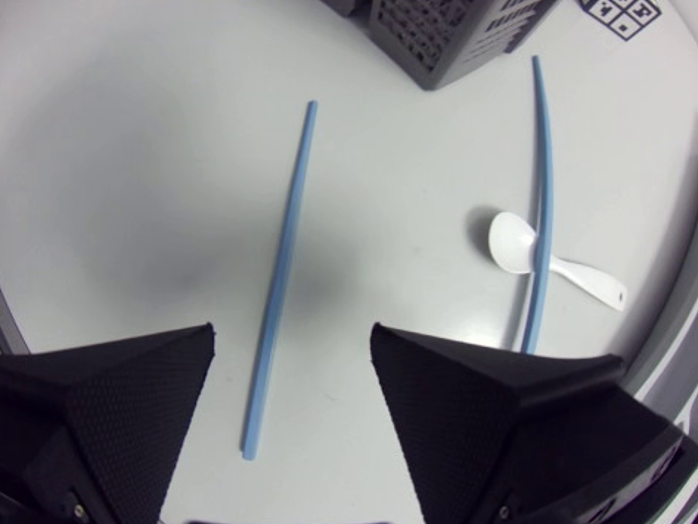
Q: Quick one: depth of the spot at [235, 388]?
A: 0.146 meters.
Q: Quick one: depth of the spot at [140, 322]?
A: 0.142 meters.
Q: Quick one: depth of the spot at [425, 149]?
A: 0.153 meters.
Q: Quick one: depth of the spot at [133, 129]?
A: 0.140 meters.
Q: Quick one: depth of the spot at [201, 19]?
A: 0.142 meters.
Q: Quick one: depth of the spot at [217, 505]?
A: 0.146 meters.
